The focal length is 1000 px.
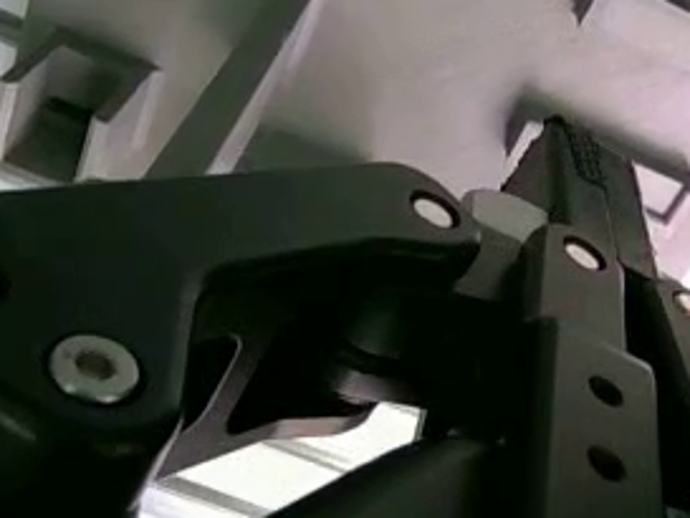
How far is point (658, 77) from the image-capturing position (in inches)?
11.16

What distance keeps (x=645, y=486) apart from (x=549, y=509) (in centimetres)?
1.2

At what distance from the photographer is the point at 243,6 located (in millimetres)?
293

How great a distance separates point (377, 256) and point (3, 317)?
0.04m

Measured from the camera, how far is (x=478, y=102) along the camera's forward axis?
0.30 metres

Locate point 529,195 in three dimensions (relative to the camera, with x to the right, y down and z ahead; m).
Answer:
(0.028, -0.010, 0.149)

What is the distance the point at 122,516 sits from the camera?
0.08 meters

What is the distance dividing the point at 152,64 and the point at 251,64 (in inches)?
2.93

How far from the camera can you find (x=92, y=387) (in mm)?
76

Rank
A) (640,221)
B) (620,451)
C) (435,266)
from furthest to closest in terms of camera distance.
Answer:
1. (640,221)
2. (435,266)
3. (620,451)

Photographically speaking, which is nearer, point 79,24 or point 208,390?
point 208,390

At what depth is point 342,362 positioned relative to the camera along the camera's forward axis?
0.11m

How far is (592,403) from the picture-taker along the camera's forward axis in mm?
89

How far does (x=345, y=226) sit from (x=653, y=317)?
0.04 metres

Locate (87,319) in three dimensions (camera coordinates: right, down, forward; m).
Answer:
(-0.020, 0.005, 0.082)

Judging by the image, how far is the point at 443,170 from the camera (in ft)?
1.02

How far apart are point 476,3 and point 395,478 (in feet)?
0.73

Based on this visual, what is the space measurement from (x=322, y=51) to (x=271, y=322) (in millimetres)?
202

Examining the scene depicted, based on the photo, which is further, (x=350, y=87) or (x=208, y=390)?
(x=350, y=87)

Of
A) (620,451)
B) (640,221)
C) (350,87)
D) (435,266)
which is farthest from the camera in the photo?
(350,87)

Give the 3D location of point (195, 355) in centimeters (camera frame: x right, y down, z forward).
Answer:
(-1.4, 0.9, 9.7)

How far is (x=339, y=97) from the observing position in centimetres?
30.3
